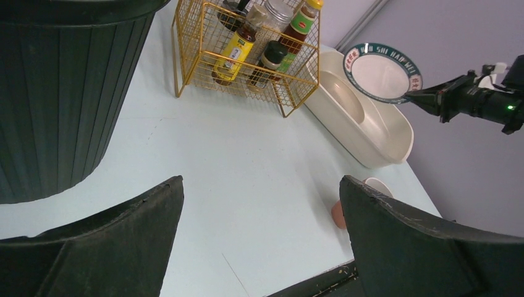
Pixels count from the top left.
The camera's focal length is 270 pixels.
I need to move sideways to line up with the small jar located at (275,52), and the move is 2.5 centimeters right.
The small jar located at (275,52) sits 49.2 centimeters from the camera.
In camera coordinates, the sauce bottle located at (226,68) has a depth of 48.3 centimeters.
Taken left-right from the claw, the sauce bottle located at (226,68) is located 6.6 centimeters left.
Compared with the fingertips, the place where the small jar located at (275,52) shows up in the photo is higher.
